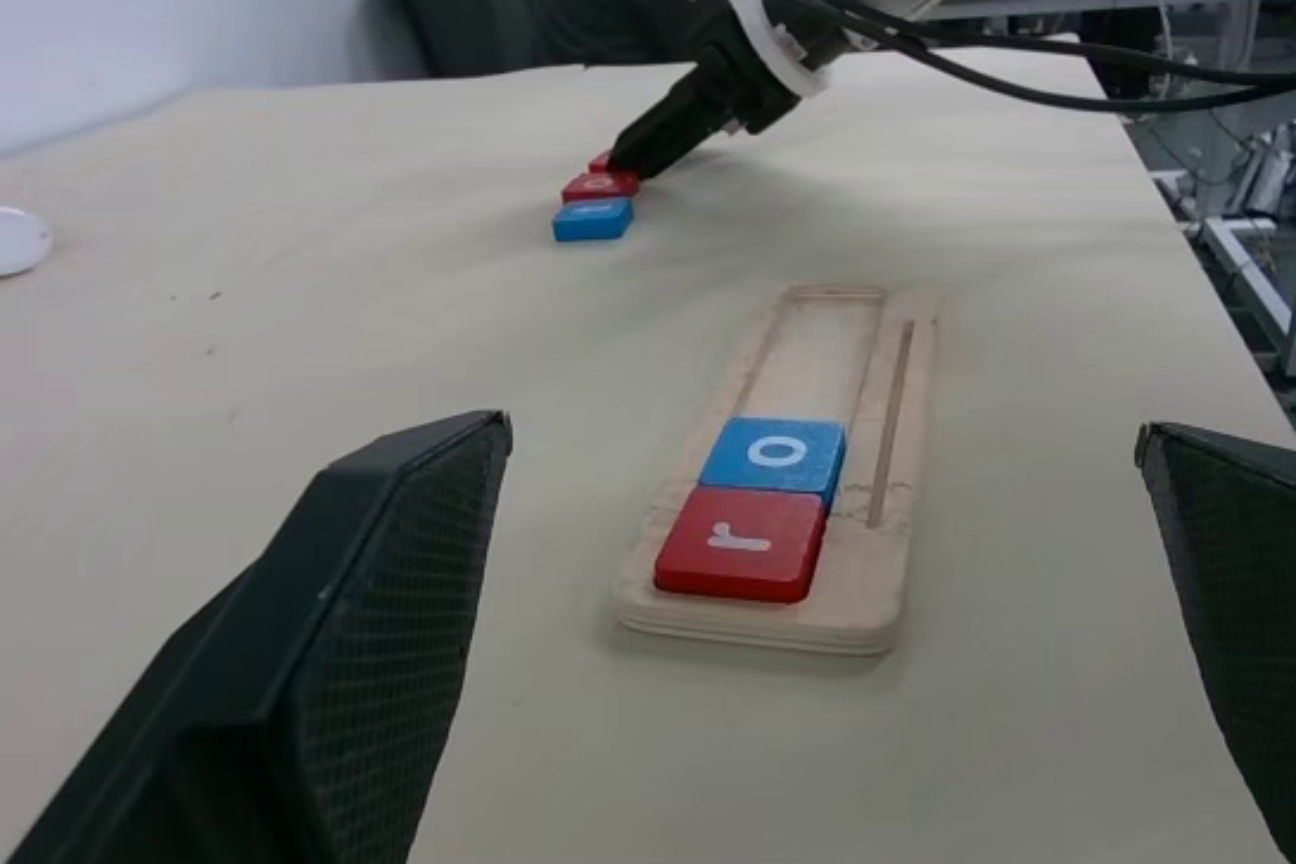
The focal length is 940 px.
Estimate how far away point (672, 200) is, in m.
0.452
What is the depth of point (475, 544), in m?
0.091
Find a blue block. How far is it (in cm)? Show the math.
Pixel: (793, 456)
Opposite edges: (715, 445), (842, 465)
Size in pixels = √((842 − 715)² + (465 − 445)²) = 129 px
Actual size ≈ 3.1 cm
Distance = focal length × actual size / size in pixels = 940 × 3.1 / 129 = 22.6 cm
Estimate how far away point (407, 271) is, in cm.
40.4
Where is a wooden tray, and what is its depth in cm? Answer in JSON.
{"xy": [841, 352], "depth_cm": 29.0}
